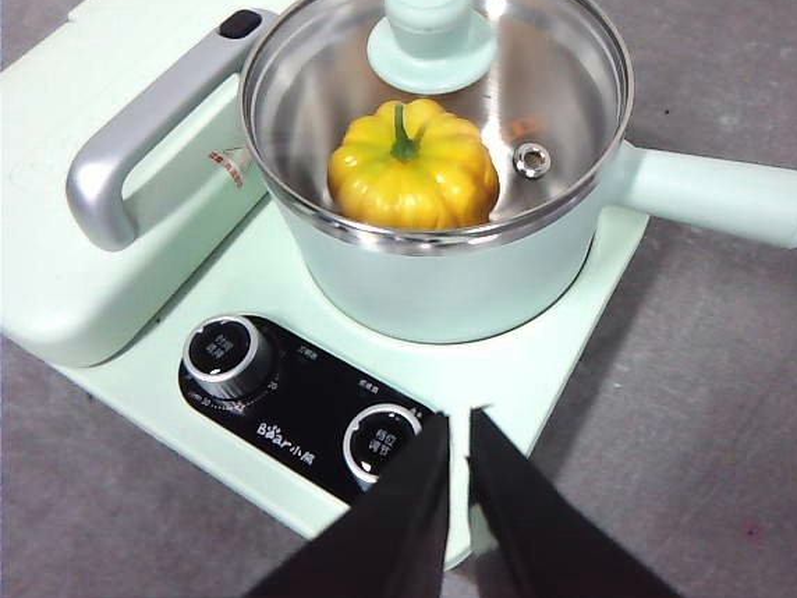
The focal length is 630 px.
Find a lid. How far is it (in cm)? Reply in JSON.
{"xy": [552, 94], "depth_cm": 27.5}
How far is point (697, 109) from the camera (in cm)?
43.6
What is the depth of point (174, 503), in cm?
31.4
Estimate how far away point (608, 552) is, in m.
0.074
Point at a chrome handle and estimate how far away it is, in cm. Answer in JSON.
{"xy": [113, 151], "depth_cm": 26.7}
